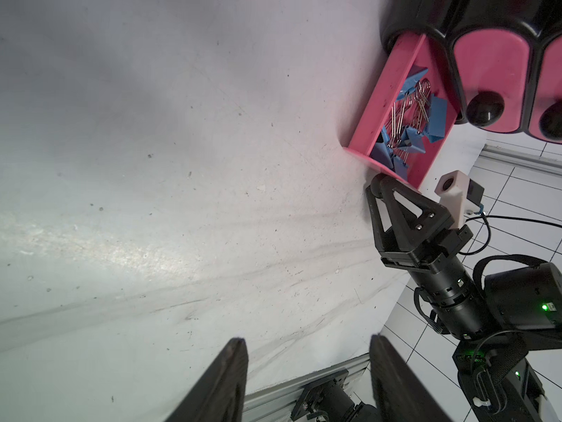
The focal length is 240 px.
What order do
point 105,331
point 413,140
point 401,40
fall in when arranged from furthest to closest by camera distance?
point 413,140
point 401,40
point 105,331

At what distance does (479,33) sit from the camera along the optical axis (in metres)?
0.166

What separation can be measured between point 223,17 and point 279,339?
33.1 cm

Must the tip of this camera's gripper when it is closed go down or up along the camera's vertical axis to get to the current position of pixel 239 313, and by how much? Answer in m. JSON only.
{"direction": "down", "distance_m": 0.048}

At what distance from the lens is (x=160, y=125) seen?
140 millimetres

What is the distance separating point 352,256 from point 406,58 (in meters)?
0.266

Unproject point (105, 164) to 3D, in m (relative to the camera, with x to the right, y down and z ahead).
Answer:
(-0.091, -0.023, 0.131)

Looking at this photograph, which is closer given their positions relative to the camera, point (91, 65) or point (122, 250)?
point (91, 65)

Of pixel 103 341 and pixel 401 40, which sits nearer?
pixel 103 341

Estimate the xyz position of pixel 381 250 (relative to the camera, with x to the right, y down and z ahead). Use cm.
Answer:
(12.0, 4.4, 27.1)

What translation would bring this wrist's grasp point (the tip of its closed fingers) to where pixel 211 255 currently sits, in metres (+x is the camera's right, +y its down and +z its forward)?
(-0.063, -0.017, 0.102)

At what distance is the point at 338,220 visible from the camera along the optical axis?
0.307 meters

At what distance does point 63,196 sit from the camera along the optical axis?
12.6 centimetres

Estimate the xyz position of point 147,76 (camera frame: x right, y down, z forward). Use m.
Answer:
(-0.068, -0.065, 0.128)

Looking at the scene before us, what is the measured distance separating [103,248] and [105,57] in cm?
9.5

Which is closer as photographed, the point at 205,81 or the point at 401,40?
the point at 205,81

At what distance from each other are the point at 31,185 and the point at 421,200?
307mm

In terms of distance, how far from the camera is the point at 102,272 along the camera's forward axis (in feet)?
0.496

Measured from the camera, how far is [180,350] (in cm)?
21.5

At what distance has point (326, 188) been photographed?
0.262 metres

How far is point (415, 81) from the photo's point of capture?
0.792 ft

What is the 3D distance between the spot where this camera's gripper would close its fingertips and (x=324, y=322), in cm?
34.6

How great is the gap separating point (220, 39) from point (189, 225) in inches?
4.42

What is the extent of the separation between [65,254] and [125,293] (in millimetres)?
43

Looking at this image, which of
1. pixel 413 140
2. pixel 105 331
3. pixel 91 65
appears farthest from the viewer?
pixel 413 140

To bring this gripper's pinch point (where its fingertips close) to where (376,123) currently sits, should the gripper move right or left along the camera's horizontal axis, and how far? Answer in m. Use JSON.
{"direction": "right", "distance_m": 0.083}

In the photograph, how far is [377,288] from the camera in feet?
1.765
